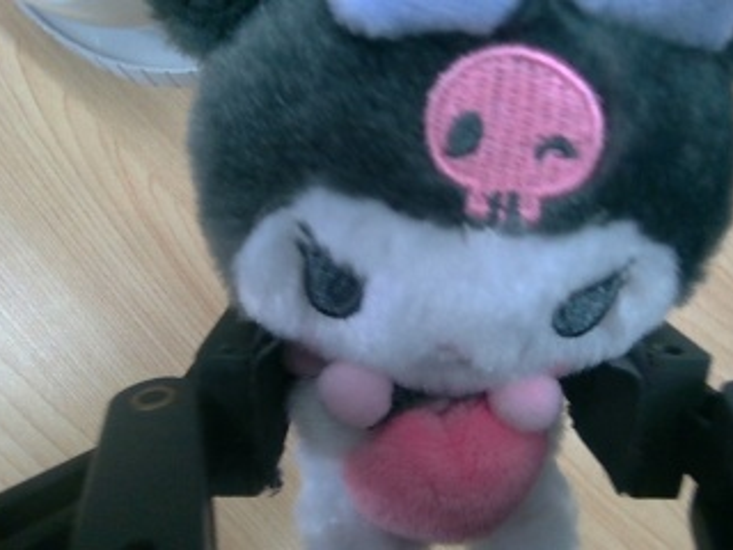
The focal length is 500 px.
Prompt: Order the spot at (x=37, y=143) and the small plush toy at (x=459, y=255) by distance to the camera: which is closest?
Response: small plush toy at (x=459, y=255)

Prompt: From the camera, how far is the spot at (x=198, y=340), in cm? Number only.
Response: 22.2

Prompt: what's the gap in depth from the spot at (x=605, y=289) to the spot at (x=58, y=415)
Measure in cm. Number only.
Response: 15.7

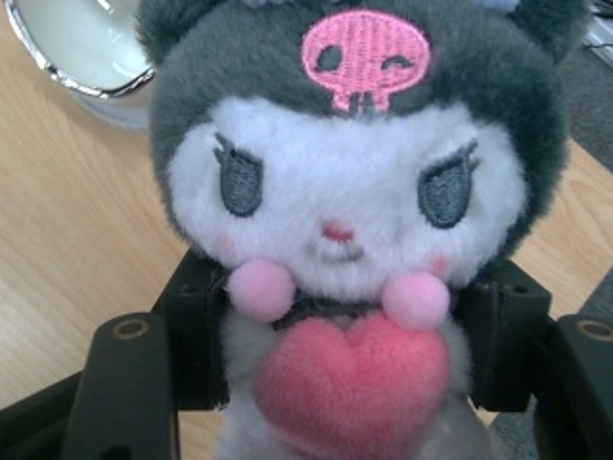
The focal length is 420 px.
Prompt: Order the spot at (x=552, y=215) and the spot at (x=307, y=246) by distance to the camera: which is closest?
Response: spot at (x=307, y=246)

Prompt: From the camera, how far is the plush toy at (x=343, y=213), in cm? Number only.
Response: 6.9

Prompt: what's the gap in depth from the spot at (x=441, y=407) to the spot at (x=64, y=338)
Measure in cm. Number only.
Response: 23.5

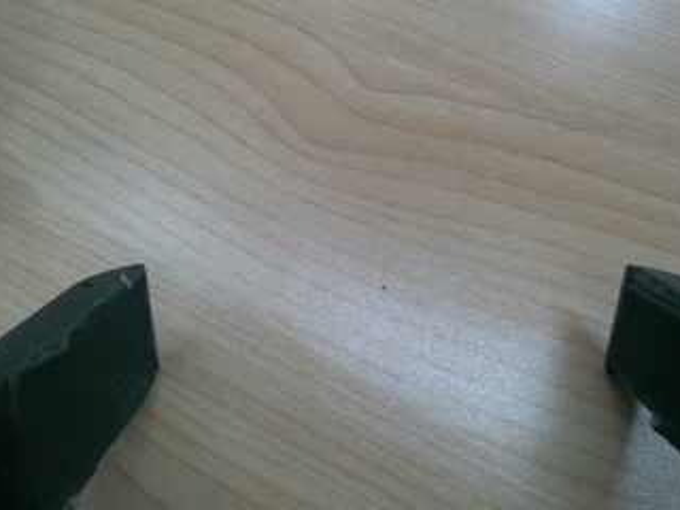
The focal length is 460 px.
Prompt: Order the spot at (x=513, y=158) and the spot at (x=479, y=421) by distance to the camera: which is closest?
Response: spot at (x=479, y=421)

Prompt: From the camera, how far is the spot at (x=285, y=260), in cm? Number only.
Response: 11.0

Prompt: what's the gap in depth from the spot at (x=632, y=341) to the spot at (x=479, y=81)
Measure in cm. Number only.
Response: 5.5

